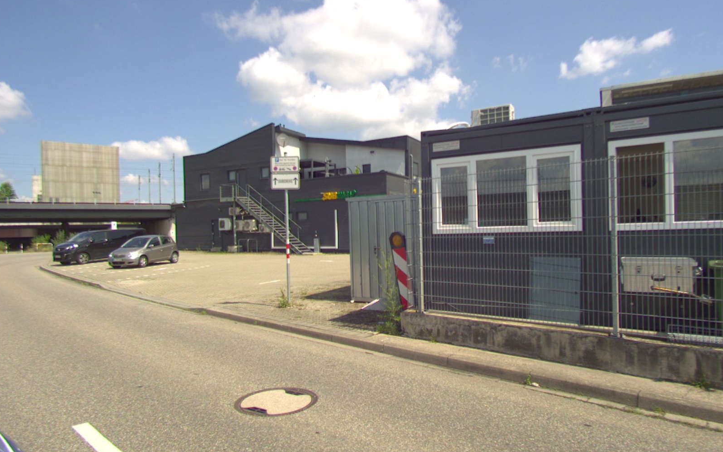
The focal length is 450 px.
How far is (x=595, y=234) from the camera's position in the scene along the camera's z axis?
5495 mm

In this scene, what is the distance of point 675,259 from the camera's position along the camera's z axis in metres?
4.93

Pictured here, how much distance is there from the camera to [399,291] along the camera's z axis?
29.8 ft

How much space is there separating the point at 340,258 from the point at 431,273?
20.7 m

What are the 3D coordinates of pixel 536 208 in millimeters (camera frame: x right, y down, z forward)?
(2287, -224, 5839)

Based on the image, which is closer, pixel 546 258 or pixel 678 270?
pixel 678 270

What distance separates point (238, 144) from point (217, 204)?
4687 millimetres

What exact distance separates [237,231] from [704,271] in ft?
99.5

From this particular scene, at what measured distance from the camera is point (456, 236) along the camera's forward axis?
6328 millimetres

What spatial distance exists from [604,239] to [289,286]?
994cm

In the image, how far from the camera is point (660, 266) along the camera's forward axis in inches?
181

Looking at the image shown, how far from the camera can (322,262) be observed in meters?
25.5

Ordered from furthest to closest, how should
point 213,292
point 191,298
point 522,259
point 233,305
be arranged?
point 213,292
point 191,298
point 233,305
point 522,259

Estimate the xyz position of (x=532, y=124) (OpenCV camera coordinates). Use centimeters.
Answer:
(224, -128, 587)

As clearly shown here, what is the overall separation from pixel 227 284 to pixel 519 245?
11.6m

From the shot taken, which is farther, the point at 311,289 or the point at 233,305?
the point at 311,289

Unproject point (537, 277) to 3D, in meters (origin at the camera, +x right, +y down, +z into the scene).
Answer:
(2.24, 0.64, 5.69)

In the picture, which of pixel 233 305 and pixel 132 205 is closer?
pixel 233 305

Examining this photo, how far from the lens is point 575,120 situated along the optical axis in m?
5.64

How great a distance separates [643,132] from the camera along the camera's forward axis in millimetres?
5218

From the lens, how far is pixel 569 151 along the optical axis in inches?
223

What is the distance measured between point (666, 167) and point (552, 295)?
1.87 metres

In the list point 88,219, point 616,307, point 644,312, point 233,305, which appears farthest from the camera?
point 88,219
